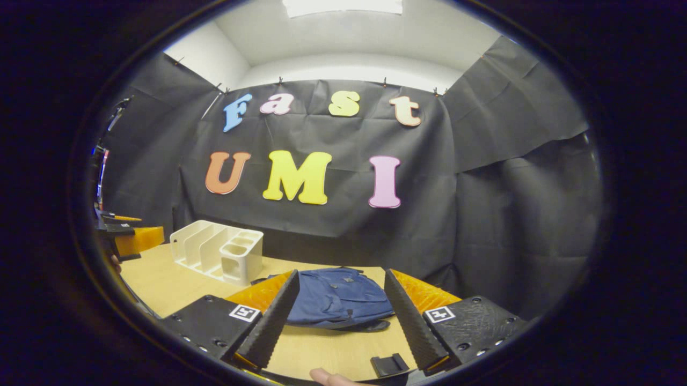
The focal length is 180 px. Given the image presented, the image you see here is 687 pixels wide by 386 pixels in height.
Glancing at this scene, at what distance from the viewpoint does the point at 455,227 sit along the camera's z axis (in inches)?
30.24

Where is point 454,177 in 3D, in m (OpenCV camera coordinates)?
(0.603, -0.191, 0.784)

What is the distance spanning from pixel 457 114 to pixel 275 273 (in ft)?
4.45

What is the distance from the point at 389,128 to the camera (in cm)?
90.5

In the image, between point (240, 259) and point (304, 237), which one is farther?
point (304, 237)

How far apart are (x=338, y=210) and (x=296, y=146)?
470 millimetres

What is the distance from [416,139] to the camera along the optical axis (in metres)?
0.86

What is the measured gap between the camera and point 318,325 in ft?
0.97

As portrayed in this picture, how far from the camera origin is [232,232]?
2.156 feet

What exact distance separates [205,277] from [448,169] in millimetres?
1253

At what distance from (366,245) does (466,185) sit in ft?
2.03

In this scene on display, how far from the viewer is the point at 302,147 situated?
905mm

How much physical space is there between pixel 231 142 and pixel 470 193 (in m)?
1.43

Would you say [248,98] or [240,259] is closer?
[240,259]

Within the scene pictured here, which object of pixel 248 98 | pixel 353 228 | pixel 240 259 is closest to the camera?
pixel 240 259

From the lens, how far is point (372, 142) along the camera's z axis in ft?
2.98

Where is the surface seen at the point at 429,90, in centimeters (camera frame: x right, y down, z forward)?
(66.7, -101.7, 91.3)

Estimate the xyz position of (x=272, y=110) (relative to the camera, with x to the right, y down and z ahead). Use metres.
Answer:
(-0.453, -0.753, 0.938)

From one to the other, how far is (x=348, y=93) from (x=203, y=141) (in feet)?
3.71

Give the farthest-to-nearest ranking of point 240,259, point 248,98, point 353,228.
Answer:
point 248,98 → point 353,228 → point 240,259

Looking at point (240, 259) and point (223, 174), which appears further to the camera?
point (223, 174)

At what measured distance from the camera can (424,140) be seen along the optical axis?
0.84 meters

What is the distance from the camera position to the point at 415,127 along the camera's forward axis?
0.89m
